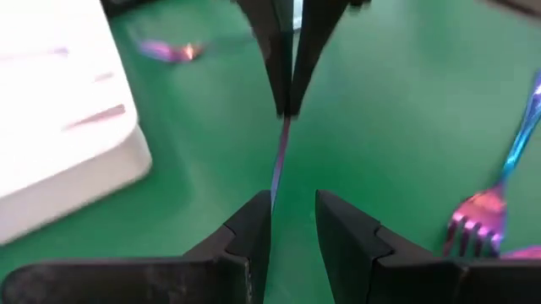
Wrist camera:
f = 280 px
the fork at column 479, row 214 left-right offset relative to the gripper: 10.2 cm right.
the fork at column 479, row 214 offset from the jaw tips along pointing direction: 3.0 cm.
the blue handle forward separation from the jaw tips along the tool axis: 6.4 cm.
left or right from the fingertips to the blue handle: Right.
the fork at column 479, row 214 vert. offset from the gripper's centerline, wrist cam: 2.5 cm down.
